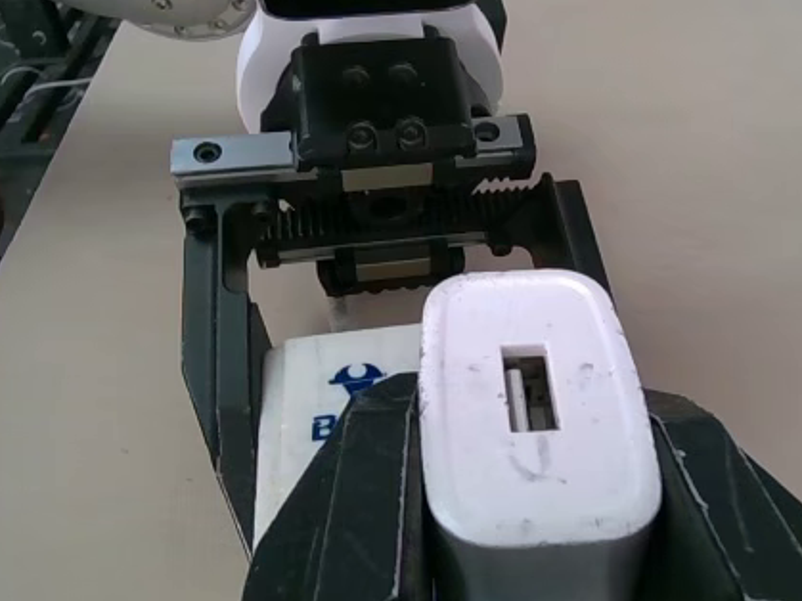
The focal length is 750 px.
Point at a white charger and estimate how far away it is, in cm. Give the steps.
Pixel: (538, 456)
Endpoints: (429, 506), (658, 489)
Size in pixels = √((658 − 429)² + (506 − 489)²) = 230 px
True size ≈ 2.2 cm
Depth = focal length × true size / size in pixels = 750 × 2.2 / 230 = 7.2 cm
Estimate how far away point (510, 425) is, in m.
0.078
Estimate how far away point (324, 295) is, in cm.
21.5
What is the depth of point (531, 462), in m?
0.072
